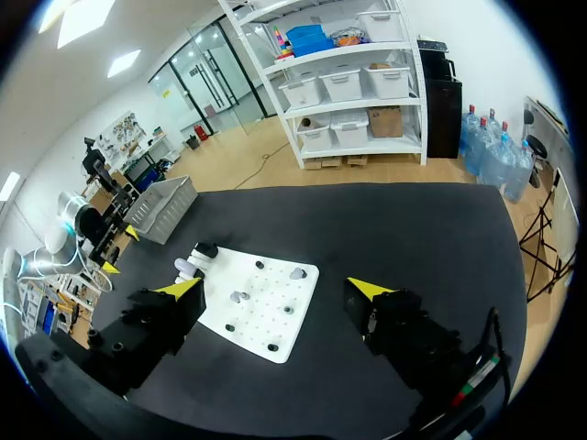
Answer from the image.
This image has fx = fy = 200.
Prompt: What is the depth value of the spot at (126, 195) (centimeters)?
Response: 187.2 centimeters

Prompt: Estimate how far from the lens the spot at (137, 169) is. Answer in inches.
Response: 121.2 inches

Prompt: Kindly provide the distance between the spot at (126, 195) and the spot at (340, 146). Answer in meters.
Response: 2.520 meters

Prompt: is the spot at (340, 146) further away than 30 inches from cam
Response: yep

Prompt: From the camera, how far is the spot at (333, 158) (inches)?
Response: 66.6 inches

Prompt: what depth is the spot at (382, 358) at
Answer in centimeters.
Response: 16.3 centimeters

